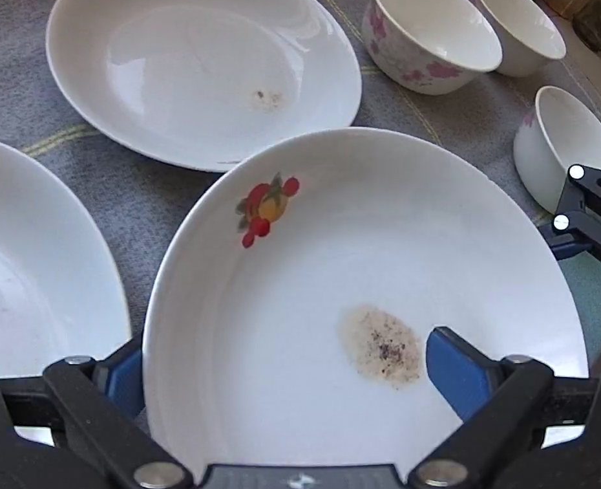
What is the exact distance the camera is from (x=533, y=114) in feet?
1.025

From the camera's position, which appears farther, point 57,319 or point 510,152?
point 510,152

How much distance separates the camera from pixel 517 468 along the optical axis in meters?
0.058

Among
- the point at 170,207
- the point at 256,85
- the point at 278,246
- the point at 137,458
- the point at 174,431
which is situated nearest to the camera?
the point at 137,458

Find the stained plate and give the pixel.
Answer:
(344, 251)

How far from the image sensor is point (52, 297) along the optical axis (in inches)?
7.26

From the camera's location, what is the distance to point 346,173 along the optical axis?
18.0 centimetres

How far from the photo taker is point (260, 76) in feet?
0.942

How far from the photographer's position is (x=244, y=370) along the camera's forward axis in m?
0.154

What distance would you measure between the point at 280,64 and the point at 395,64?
8.0cm

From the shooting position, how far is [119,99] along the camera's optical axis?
0.787 feet

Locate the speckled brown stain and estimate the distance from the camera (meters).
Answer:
[381,346], 0.181 meters

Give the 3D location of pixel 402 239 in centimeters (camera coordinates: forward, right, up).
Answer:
(19.7, 4.2, 0.2)

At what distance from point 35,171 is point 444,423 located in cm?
19.2

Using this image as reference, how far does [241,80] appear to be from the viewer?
28.1 centimetres

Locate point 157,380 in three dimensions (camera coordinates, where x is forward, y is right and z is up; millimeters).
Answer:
(120, -38, -36)

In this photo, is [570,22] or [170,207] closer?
[170,207]

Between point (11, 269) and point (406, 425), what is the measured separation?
176 millimetres

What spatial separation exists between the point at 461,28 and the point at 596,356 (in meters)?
0.276
